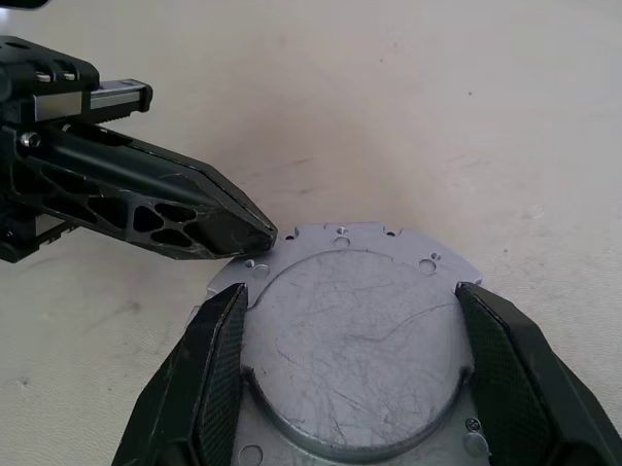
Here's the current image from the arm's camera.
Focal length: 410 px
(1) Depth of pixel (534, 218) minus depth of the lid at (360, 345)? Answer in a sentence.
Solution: From the camera, pixel (534, 218) is more distant than the lid at (360, 345) by 4.4 cm.
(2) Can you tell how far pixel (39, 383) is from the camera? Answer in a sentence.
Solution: As far as I can tell, pixel (39, 383) is 12.1 cm from the camera.
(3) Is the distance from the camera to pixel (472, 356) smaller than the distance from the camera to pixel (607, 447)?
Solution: no
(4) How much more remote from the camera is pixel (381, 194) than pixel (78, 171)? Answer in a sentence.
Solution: Subtracting the depth of pixel (78, 171) from that of pixel (381, 194) gives 6.1 cm.
